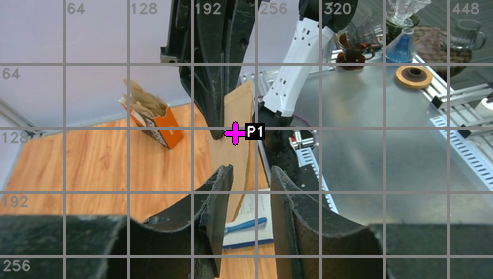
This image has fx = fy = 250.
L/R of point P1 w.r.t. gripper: left
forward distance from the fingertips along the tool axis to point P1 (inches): 1.7
